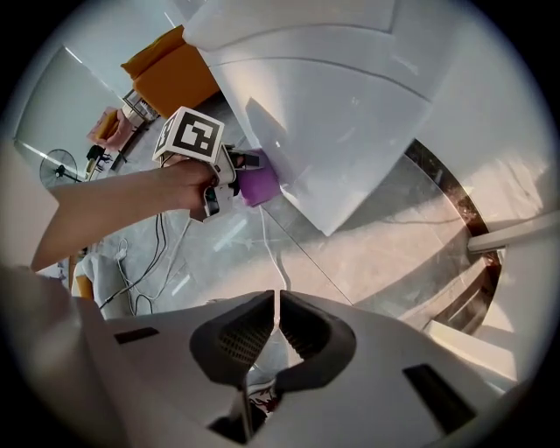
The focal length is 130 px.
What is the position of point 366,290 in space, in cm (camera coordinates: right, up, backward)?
(26.6, -19.6, -33.2)

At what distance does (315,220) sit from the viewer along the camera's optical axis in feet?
1.171

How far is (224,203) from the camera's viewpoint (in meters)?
0.212

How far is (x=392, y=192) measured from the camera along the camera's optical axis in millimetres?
372

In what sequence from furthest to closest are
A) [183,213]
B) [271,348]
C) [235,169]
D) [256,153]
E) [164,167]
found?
[183,213]
[271,348]
[256,153]
[235,169]
[164,167]

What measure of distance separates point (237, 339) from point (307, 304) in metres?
0.050

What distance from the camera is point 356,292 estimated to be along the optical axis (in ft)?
1.109

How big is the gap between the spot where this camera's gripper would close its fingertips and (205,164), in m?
0.177

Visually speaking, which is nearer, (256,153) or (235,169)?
(235,169)

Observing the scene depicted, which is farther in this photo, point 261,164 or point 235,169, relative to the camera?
point 261,164

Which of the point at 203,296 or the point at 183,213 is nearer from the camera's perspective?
the point at 203,296

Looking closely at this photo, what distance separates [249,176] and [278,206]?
0.216 m

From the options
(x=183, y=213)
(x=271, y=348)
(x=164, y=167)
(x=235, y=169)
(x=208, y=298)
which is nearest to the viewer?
(x=164, y=167)

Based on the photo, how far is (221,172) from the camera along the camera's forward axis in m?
0.176

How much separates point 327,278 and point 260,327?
0.338m

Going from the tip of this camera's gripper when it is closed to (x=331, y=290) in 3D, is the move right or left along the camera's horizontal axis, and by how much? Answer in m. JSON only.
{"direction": "right", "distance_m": 0.166}

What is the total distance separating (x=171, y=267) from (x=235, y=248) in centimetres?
38.5

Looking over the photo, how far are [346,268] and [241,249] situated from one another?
0.352 m

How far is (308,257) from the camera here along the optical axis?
0.397 m

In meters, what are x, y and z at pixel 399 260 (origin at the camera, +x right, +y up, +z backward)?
(0.385, -0.109, -0.324)

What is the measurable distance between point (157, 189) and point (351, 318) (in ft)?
0.733

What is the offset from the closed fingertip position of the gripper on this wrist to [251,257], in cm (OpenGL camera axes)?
(-8.5, -5.5, -33.3)

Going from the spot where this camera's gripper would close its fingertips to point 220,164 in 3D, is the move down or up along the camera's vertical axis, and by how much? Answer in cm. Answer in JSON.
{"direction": "up", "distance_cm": 14.3}

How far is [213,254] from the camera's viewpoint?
1.566ft

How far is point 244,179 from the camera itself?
0.831 feet

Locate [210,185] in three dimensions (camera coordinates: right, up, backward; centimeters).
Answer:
(-10.4, 6.3, -18.5)

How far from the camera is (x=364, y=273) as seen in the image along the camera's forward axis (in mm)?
346
